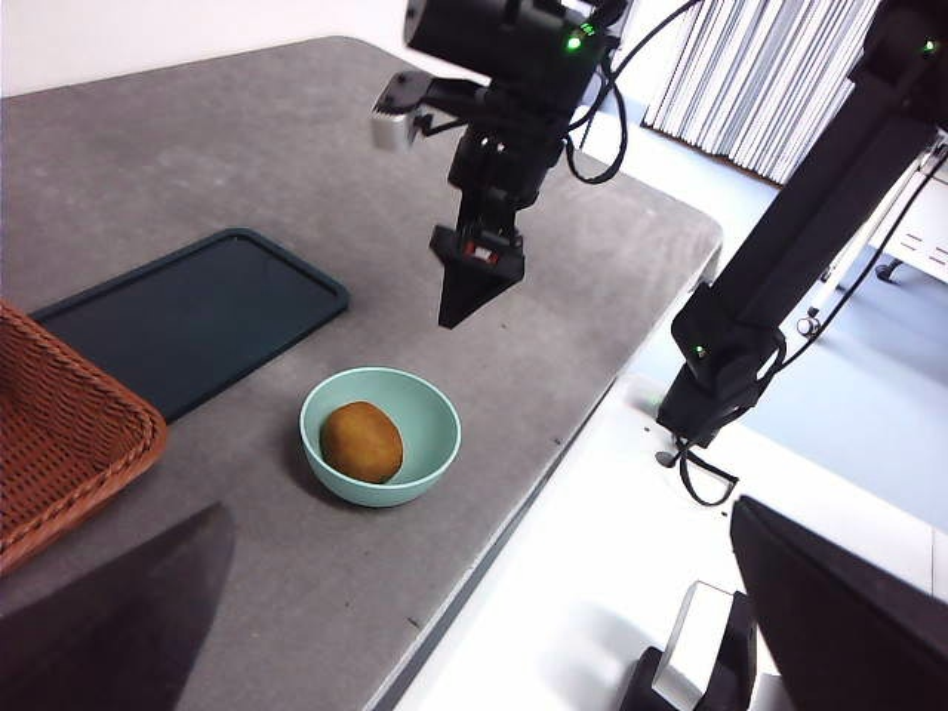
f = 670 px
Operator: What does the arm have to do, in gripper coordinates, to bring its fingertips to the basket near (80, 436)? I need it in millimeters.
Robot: The gripper should go 281 millimeters left, 145 millimeters down and 313 millimeters forward.
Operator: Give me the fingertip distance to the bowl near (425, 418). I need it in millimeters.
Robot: 428 millimeters away.
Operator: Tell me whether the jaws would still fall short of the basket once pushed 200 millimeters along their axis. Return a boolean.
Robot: true
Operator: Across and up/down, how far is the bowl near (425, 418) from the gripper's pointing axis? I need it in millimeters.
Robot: To line the gripper up with the bowl near (425, 418) in its own frame, it should move 50 millimeters left and 169 millimeters down.
